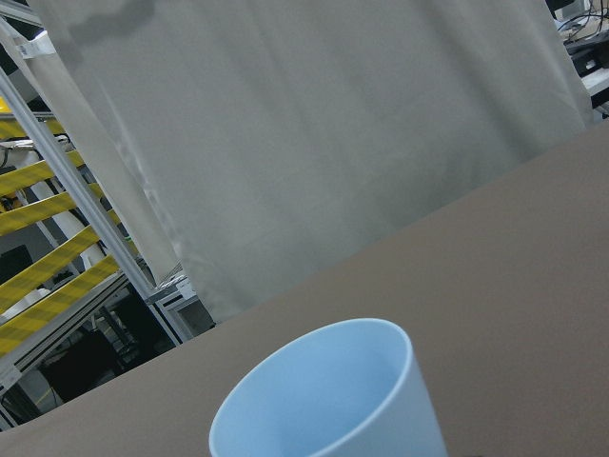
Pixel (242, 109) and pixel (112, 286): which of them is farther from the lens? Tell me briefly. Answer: Pixel (112, 286).
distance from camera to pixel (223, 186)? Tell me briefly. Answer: Somewhere near 1092 millimeters.
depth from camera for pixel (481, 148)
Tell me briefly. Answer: That's 1036 millimeters.
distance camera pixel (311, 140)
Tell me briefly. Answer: It's about 1057 millimeters away.
